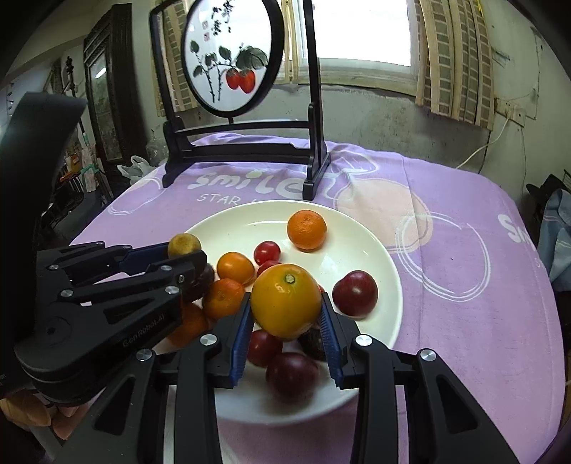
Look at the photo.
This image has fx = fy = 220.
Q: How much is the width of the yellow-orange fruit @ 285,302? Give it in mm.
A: Probably around 36 millimeters.
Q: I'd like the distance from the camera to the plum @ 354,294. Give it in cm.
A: The camera is 17.4 centimeters from the plum @ 354,294.
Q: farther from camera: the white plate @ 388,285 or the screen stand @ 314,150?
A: The screen stand is the more distant one.
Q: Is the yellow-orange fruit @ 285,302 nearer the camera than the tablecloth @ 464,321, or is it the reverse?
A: The yellow-orange fruit is closest.
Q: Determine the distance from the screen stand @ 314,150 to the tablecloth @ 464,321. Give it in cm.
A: Around 32.6 centimeters, point to point.
